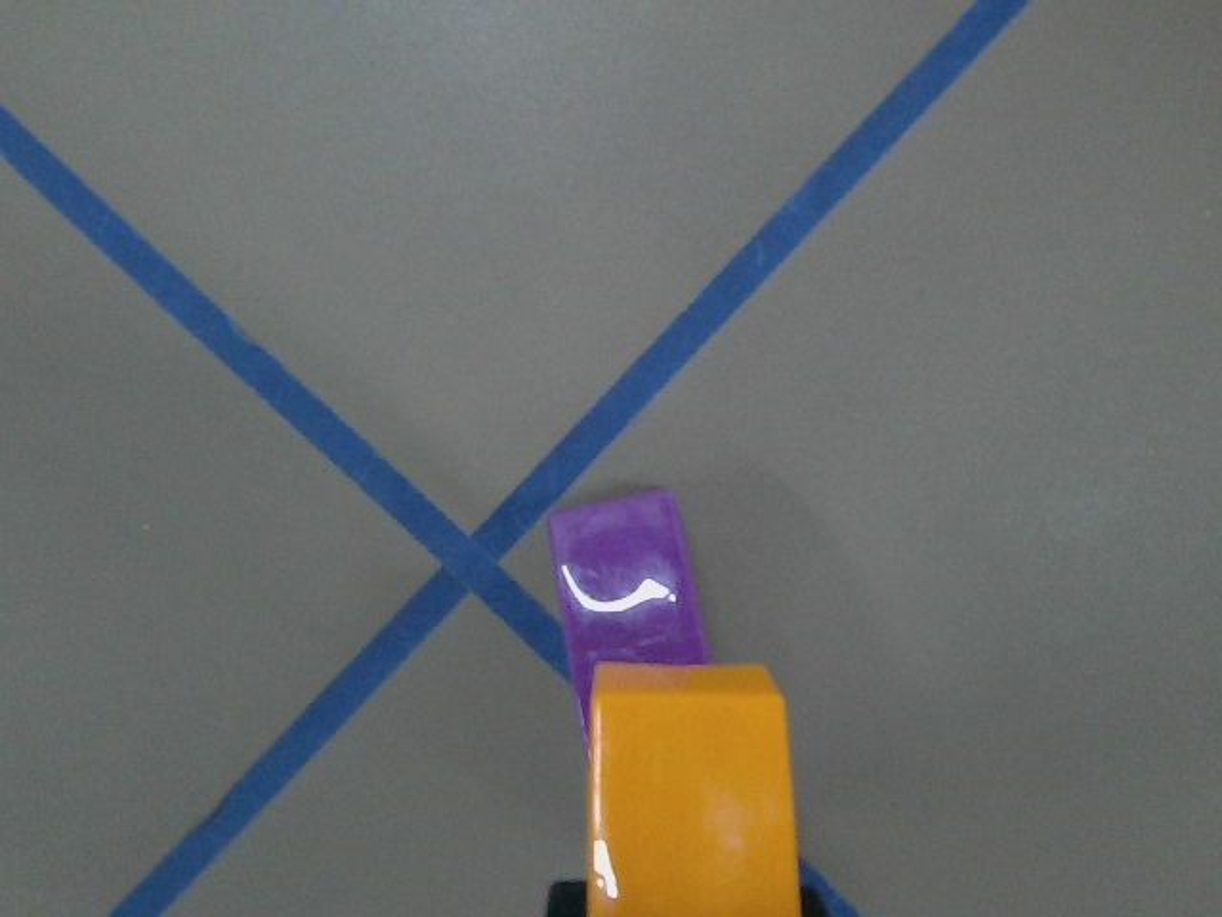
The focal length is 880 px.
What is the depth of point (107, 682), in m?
0.23
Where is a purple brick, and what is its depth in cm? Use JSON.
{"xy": [623, 583], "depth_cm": 20.1}
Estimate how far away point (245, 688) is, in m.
0.23
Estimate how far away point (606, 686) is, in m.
0.15
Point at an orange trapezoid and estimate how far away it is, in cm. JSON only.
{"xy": [690, 784], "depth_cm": 13.9}
